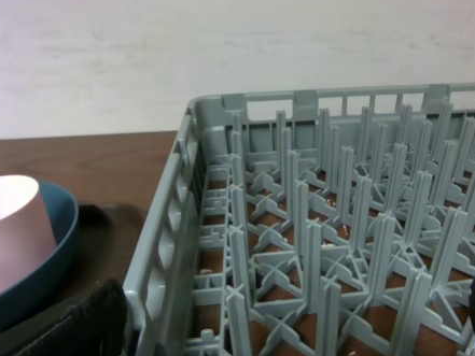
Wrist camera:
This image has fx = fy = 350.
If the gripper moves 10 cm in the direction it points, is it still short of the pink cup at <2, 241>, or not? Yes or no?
Yes
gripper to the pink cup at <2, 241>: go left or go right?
Left.
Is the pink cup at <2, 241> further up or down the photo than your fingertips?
Up.
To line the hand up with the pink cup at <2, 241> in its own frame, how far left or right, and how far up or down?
21.1 cm left, 7.6 cm down.
